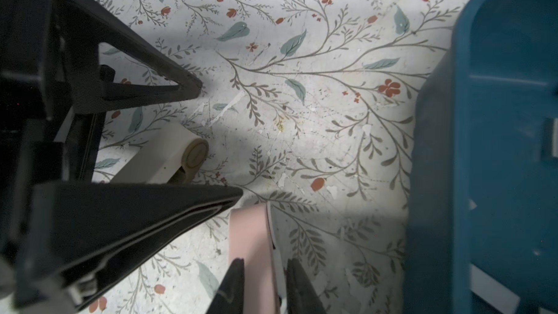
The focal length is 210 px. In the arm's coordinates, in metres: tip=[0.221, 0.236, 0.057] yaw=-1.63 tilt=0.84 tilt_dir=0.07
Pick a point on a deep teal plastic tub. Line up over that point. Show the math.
Deep teal plastic tub: at (489, 99)
Where the gripper would land: (264, 268)
Gap right in the image ≈ 0.157 m
Gap up in the image ≈ 0.096 m
Image right, in the arm's axes = (cos(yaw), sin(yaw)) = (cos(-1.63), sin(-1.63)) = (-0.059, -0.998)
Image up, in the arm's axes = (-sin(yaw), cos(yaw)) = (0.998, -0.059)
Move = gap right × image right + gap up × image up = 0.157 × (-0.059, -0.998) + 0.096 × (0.998, -0.059) = (0.087, -0.162) m
Target = tip + move = (0.221, 0.236) + (0.087, -0.162) = (0.308, 0.074) m
Distance to move = √(0.087² + (-0.162)²) = 0.184 m
Already lined up (within 0.02 m)? 0.184 ≥ 0.02, so no
